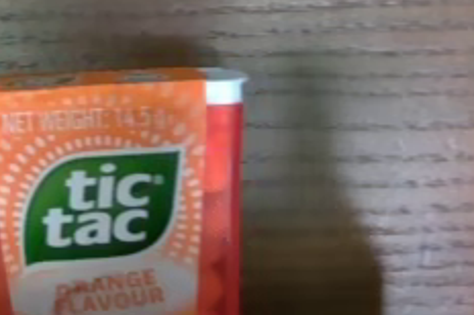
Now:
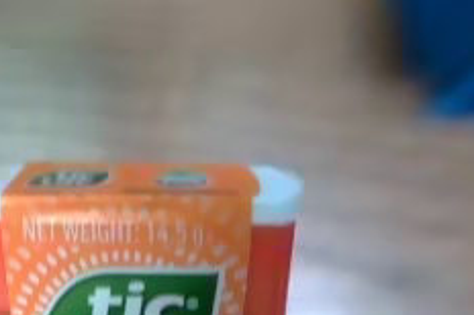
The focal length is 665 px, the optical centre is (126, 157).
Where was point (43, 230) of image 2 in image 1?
moved
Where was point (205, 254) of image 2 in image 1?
moved
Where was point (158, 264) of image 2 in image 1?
moved
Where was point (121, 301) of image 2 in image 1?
moved
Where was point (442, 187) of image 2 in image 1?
out of view
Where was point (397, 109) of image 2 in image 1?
out of view
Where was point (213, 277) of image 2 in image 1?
moved
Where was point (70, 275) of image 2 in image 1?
moved
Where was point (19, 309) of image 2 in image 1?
moved
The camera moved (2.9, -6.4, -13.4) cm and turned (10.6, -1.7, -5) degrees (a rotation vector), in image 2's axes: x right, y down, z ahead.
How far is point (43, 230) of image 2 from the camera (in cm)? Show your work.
Match in image 1: it moved, so can't triangulate
Depth by eye: about 7.0 cm
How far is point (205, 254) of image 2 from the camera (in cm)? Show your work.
Match in image 1: it moved, so can't triangulate
Depth by eye: about 7.0 cm
